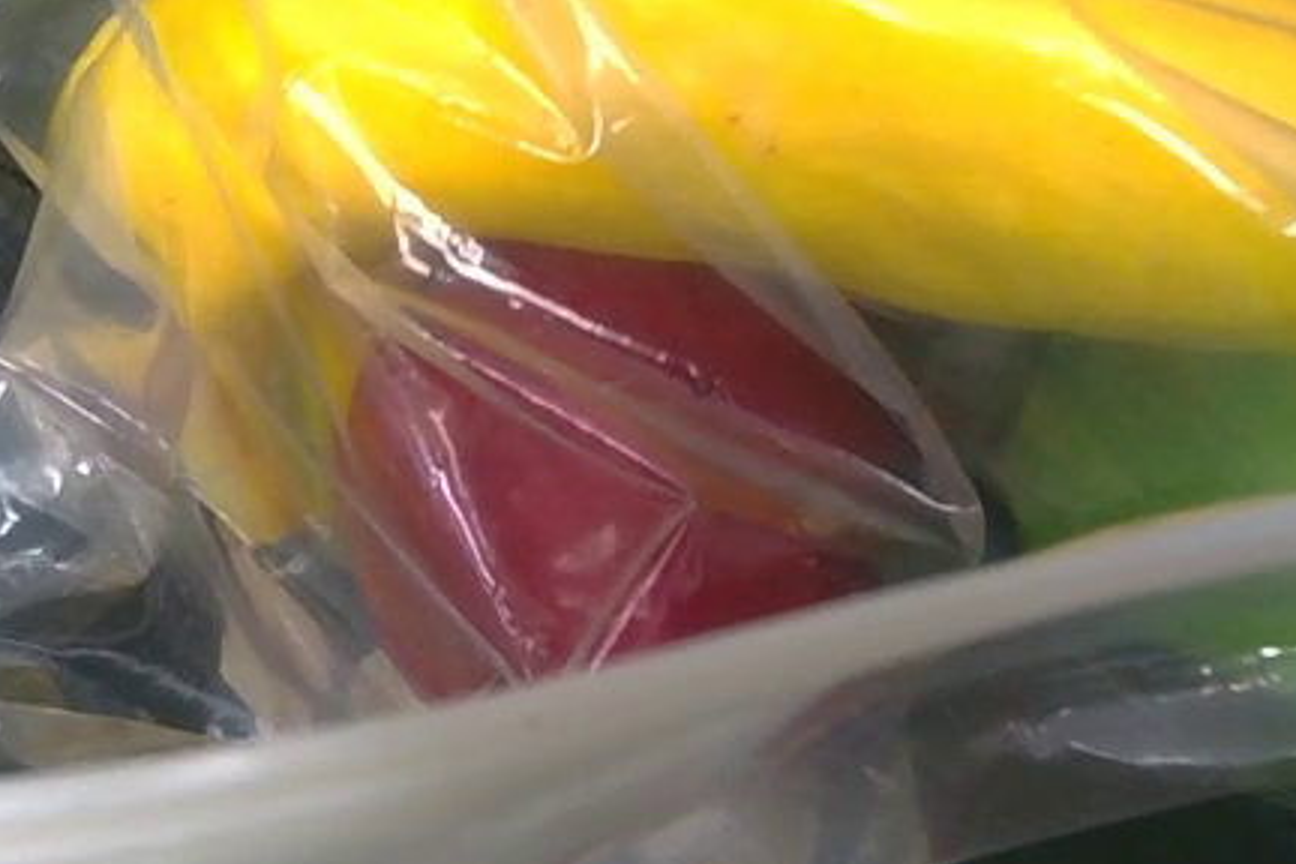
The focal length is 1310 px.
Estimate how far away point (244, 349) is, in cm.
11.4
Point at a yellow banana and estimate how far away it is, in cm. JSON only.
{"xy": [985, 40], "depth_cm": 9.6}
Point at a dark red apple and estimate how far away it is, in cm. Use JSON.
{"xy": [598, 448], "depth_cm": 10.7}
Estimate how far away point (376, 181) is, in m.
0.11
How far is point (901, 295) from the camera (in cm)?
10.5
